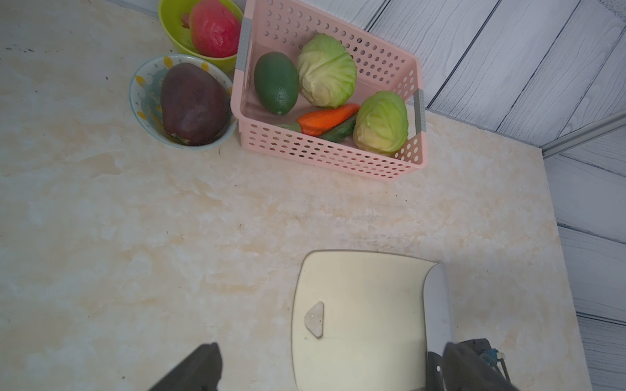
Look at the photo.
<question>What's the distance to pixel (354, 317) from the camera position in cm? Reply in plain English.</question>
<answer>Roughly 35.1 cm.</answer>
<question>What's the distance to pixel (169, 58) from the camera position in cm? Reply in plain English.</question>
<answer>Roughly 30.9 cm.</answer>
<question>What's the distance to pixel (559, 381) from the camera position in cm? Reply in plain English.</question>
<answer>Roughly 46.2 cm.</answer>
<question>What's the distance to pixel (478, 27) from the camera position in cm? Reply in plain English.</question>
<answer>Roughly 41.5 cm.</answer>
